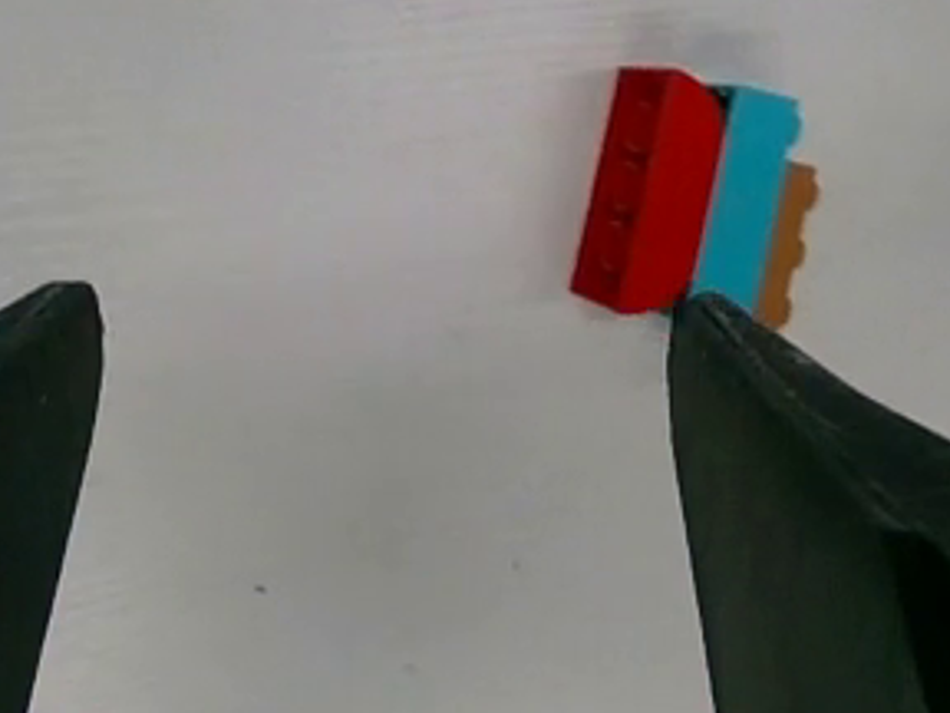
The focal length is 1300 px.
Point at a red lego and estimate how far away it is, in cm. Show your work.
Pixel: (651, 196)
Edge pixels: (625, 313), (679, 71)
Size in the image = sqrt((679 - 625)**2 + (313 - 71)**2) = 248 px
True size ~ 6.2 cm
Depth = focal length * true size / size in the image = 1300 * 6.2 / 248 = 32.5 cm
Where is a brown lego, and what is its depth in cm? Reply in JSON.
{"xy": [783, 245], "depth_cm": 33.6}
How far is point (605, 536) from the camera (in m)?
0.362
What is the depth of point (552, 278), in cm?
34.9
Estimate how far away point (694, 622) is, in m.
0.374
